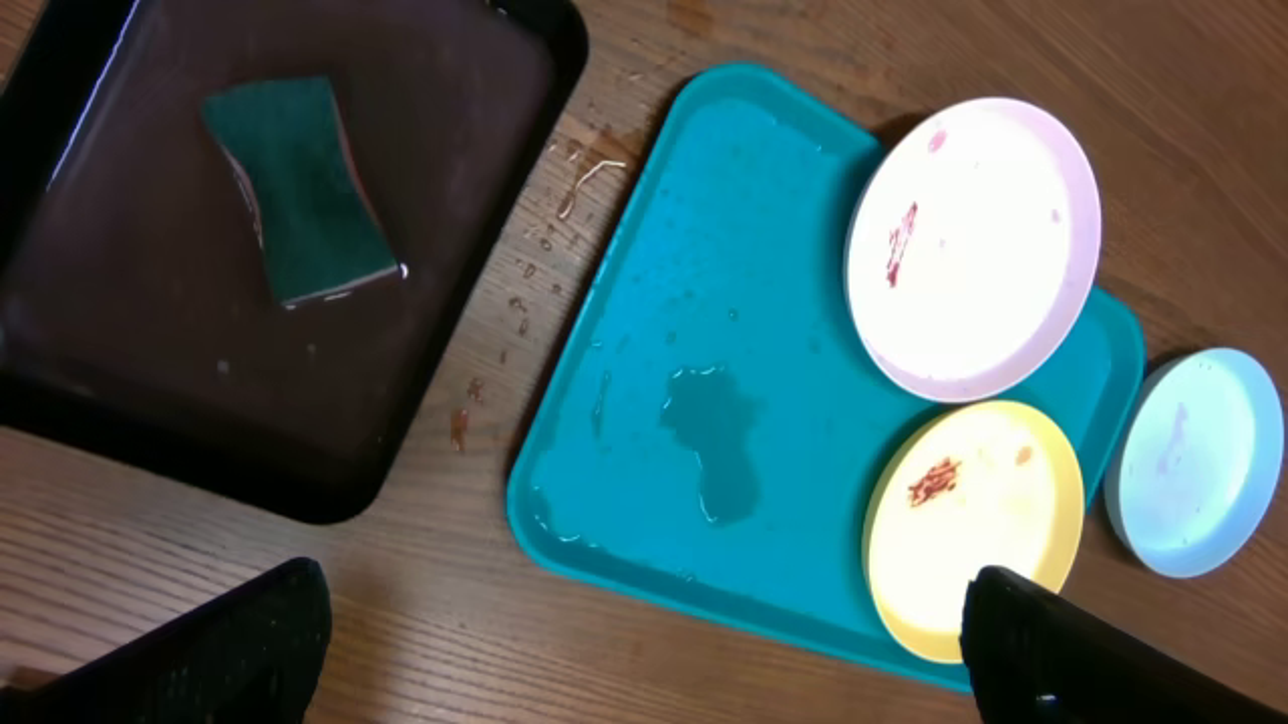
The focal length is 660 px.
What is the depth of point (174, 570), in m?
0.32
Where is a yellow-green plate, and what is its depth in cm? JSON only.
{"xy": [973, 527], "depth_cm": 46.5}
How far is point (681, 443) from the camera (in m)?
0.39
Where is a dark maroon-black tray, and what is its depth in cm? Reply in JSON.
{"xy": [121, 383], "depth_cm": 29.5}
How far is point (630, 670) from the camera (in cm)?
40.0
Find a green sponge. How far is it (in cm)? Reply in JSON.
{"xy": [298, 192], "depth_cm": 28.5}
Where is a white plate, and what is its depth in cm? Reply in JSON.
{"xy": [973, 246], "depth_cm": 42.0}
